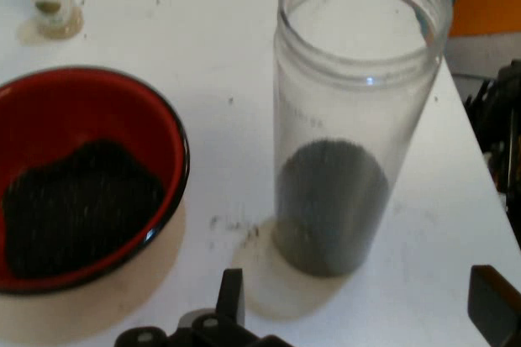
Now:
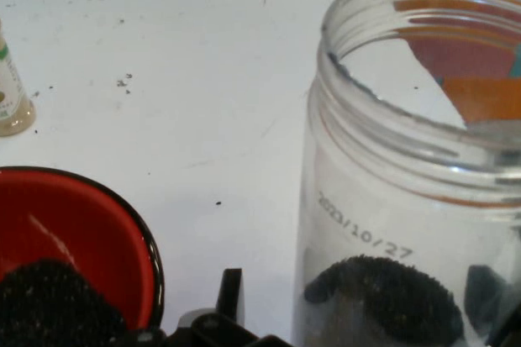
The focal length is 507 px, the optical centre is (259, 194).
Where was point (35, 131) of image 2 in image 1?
[85, 35]
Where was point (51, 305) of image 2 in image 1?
[110, 171]
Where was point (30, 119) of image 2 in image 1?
[80, 25]
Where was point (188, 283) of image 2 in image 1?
[208, 162]
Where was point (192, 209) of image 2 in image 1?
[211, 106]
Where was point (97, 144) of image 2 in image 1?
[136, 49]
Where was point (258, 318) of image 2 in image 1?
[258, 188]
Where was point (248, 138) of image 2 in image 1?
[259, 47]
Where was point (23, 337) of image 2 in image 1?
[93, 190]
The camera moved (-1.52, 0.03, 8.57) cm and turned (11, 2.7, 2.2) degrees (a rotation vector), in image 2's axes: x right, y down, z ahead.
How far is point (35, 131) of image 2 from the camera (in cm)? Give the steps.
Match in image 1: (85, 35)
Lens distortion: small
Without the rotation = (85, 35) rotated by (-11, -2.7, -2.2) degrees = (61, 142)
Shift in x = 61 - 35 = 26 px
Pixels from centre = 61 - 259 = -198 px
Depth = (focal length · move right - pixels from centre · move ahead) / shift = (507 · (-1.52) - (-198) · 8.57) / 26 = (-770.64 - (-1696.86)) / 26 = 926.22 / 26 = 35.6 cm
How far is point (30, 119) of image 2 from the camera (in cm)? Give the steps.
Match in image 1: (80, 25)
Lens distortion: small
Without the rotation = (80, 25) rotated by (-11, -2.7, -2.2) degrees = (57, 133)
Shift in x = 57 - 30 = 27 px
Pixels from centre = 57 - 259 = -202 px
Depth = (focal length · move right - pixels from centre · move ahead) / shift = (507 · (-1.52) - (-202) · 8.57) / 27 = (-770.64 - (-1731.14)) / 27 = 960.5 / 27 = 35.6 cm
